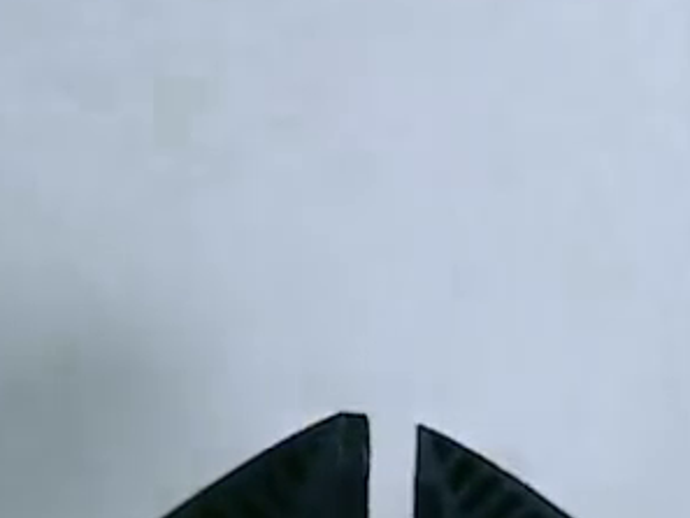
(1) Tell me how far into the scene the spot at (80,47) sits, measured from the camera.
Solution: 23.4 centimetres
(2) Tell me how far into the scene the spot at (686,8) sits, measured from the camera.
Solution: 23.4 centimetres
(3) Tell me how far into the scene the spot at (410,73) sits, measured from the camera.
Solution: 23.1 centimetres
(4) Tell me how far into the scene the spot at (451,221) sits, measured from the camera.
Solution: 22.1 centimetres
(5) Tell me how far into the scene the spot at (609,324) sits, measured from the camera.
Solution: 21.4 centimetres
